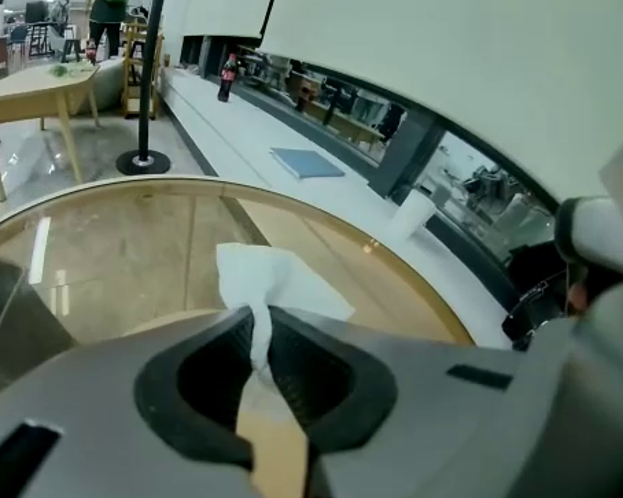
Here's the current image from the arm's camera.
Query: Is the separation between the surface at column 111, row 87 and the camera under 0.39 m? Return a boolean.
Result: false
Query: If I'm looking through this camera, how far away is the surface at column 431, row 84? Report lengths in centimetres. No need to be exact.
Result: approx. 41 cm
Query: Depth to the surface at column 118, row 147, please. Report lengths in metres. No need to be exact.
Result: approx. 0.77 m
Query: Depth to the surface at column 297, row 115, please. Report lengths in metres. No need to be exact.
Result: approx. 0.85 m
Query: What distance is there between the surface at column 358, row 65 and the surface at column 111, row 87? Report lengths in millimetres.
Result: approx. 1865 mm
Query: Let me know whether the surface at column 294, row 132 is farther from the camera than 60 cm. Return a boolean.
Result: true
